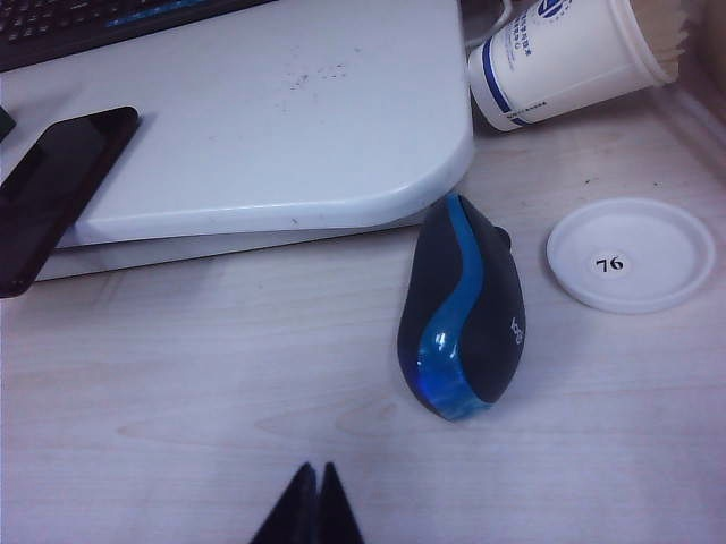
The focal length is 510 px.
Q: how far do I still have to push forward to be even with the phone
Report lengths in cm. Format: JSON
A: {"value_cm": 22.8}
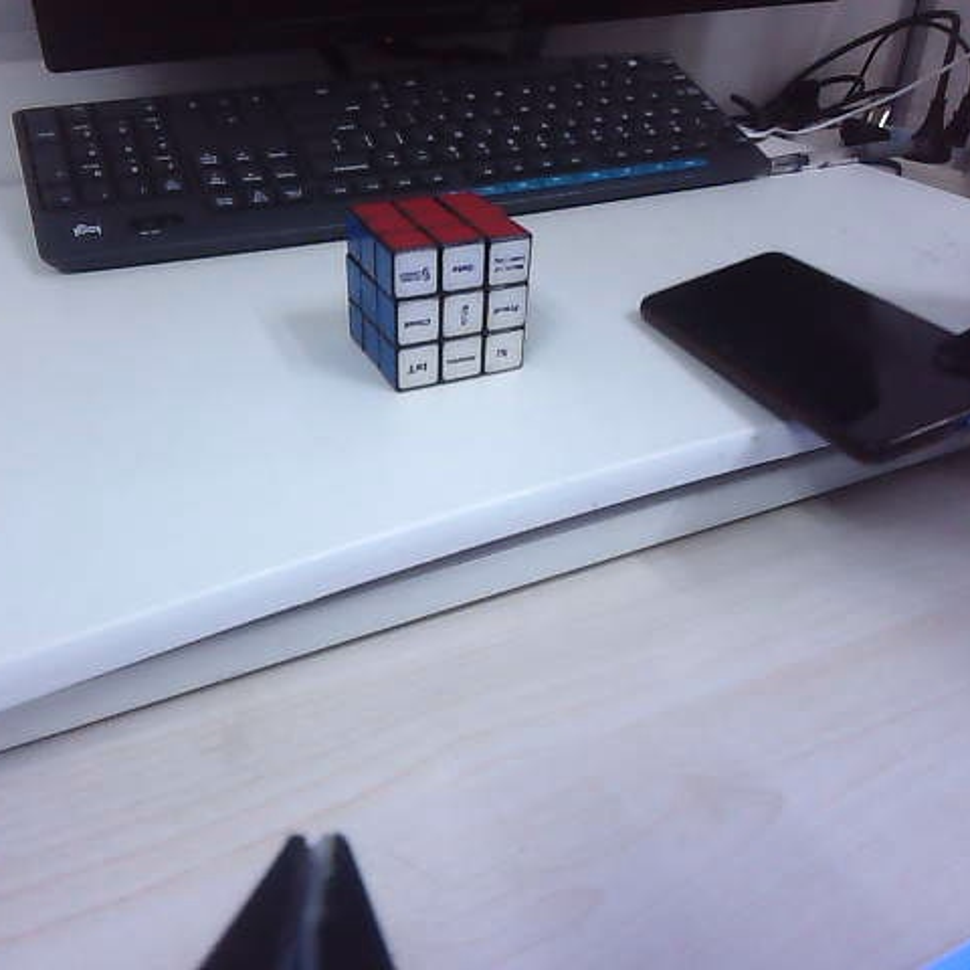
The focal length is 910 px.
Q: how far do I still have to push forward to be even with the phone near (835, 358)
Report lengths in cm. Format: JSON
A: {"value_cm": 26.9}
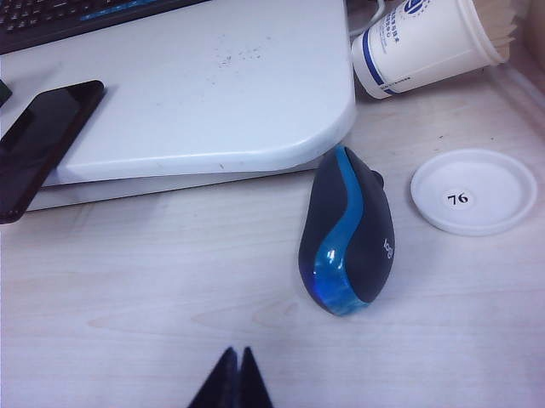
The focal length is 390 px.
Q: how far do I still have to push forward to be even with the small white round lid
Report lengths in cm. Format: JSON
A: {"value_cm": 14.8}
